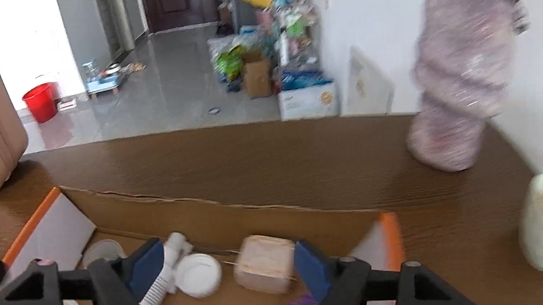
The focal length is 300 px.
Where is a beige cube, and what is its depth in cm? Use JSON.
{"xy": [265, 263], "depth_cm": 23.8}
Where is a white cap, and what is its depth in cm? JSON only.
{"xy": [198, 274], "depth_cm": 25.6}
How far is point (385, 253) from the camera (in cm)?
19.8
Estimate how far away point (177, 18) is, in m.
4.104
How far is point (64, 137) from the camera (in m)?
2.143
